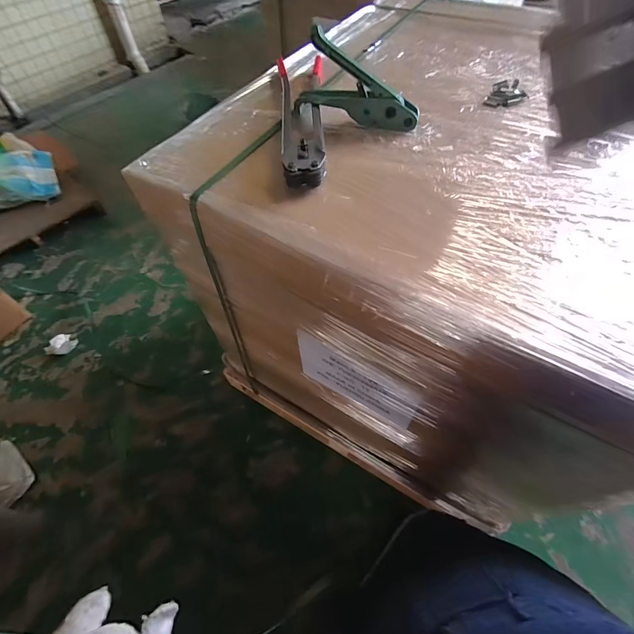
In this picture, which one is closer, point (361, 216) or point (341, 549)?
point (361, 216)

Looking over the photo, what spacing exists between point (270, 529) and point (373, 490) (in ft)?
1.253

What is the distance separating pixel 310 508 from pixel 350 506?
0.144 m

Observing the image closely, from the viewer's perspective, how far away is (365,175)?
2.048 feet

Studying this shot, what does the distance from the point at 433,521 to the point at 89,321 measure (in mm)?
1612

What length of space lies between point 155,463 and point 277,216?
3.629 ft

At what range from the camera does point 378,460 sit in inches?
43.41

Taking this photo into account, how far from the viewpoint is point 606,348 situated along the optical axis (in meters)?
0.400

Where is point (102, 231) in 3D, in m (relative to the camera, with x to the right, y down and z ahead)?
(-1.300, -0.519, 2.054)

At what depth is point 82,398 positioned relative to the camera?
139.5cm

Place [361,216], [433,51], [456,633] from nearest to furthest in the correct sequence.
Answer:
[456,633], [361,216], [433,51]

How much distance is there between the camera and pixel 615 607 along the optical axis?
3.529 ft

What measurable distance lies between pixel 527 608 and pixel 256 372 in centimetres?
98.3

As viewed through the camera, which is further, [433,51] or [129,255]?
[129,255]

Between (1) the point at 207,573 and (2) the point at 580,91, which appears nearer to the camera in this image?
(2) the point at 580,91

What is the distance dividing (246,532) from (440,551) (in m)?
0.732

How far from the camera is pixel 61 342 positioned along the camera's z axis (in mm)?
1503

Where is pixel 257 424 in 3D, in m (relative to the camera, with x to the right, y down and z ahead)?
(-0.228, 0.415, 1.302)

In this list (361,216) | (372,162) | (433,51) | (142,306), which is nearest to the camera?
(361,216)

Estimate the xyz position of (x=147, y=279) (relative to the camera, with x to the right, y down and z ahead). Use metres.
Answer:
(-0.884, -0.194, 1.774)

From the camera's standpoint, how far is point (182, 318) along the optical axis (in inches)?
65.37

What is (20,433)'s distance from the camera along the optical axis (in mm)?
1311

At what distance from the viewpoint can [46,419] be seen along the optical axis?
4.448 ft
